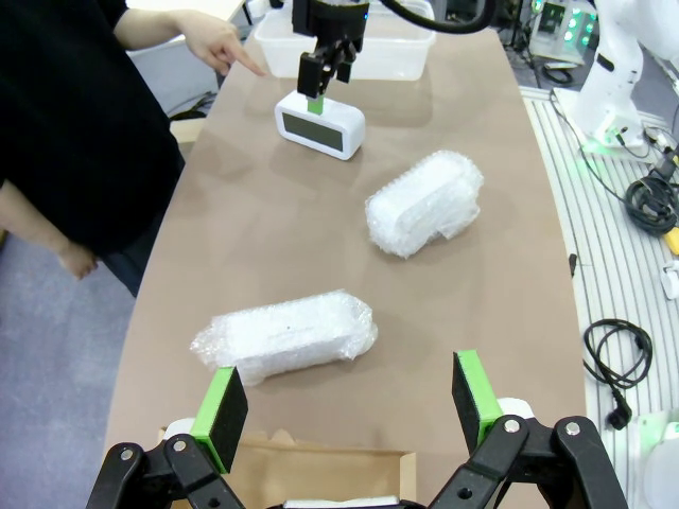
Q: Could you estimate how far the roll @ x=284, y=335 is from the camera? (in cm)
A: 37.3 centimeters
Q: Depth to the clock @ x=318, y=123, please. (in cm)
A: 53.8 centimeters
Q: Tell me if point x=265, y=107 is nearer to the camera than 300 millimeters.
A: no
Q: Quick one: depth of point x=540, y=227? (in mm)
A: 511 millimeters
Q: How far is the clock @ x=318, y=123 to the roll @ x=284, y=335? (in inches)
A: 12.6 inches
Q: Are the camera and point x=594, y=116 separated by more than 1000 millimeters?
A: no
